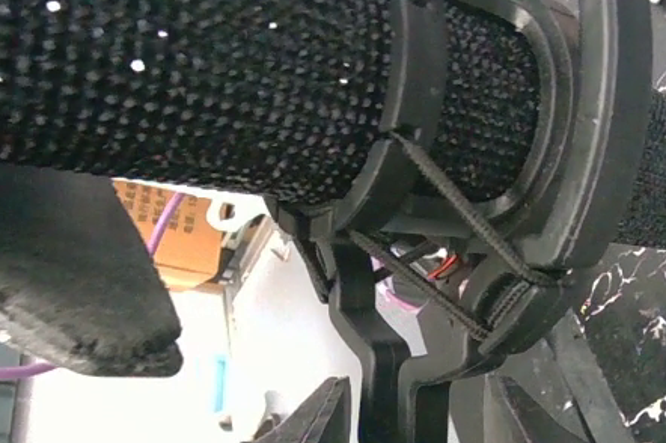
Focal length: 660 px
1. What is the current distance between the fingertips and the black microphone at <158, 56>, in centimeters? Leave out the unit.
9.4
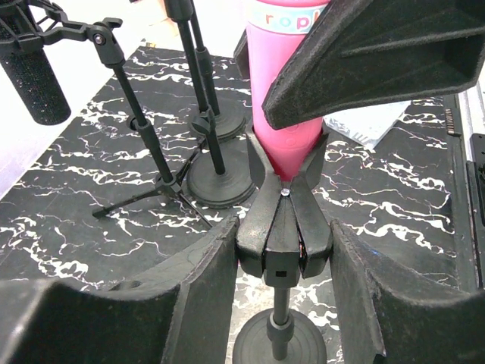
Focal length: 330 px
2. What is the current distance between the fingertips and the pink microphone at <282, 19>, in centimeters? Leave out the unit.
8.4
